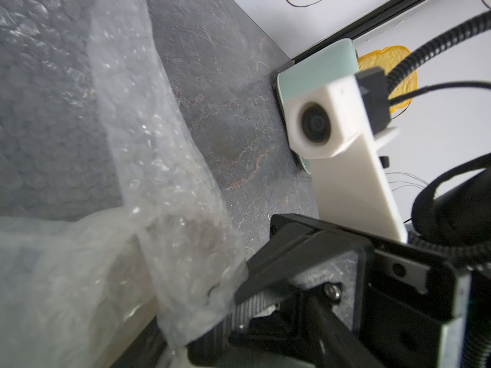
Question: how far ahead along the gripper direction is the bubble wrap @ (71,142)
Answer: 3.2 inches

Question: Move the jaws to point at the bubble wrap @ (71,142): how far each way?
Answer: Left 4.7 inches and up 1.9 inches

